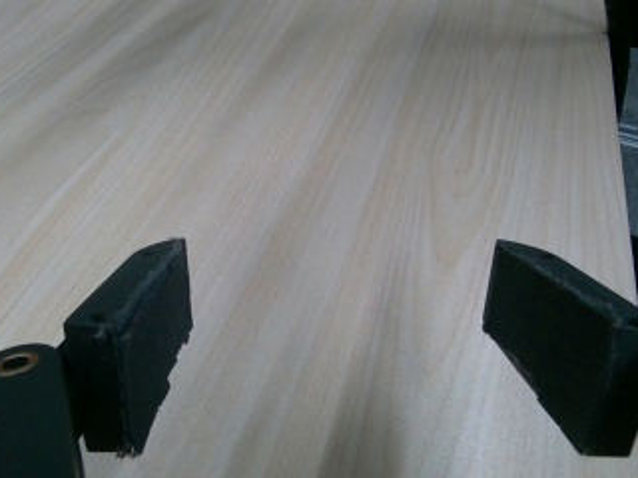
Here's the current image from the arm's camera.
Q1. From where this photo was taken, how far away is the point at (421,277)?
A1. 16.4 cm

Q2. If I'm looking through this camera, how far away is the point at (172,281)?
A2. 8.7 cm

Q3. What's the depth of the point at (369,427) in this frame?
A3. 13.2 cm

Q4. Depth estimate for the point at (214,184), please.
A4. 18.5 cm

